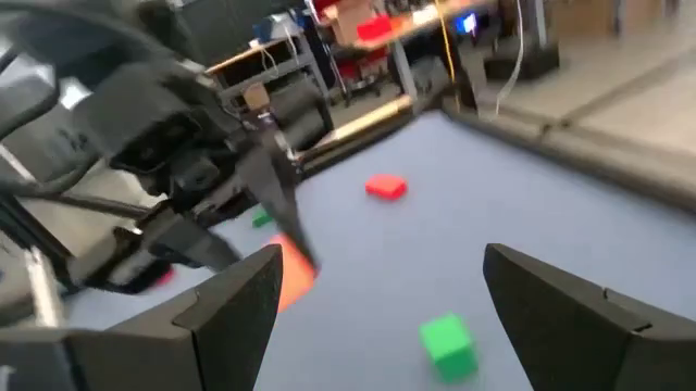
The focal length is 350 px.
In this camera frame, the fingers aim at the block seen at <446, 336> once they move down.
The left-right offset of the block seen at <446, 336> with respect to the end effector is 5.9cm right.
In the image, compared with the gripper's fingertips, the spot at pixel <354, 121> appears higher.
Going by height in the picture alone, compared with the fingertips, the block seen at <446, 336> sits lower.
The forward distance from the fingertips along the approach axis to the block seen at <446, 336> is 10.6cm.
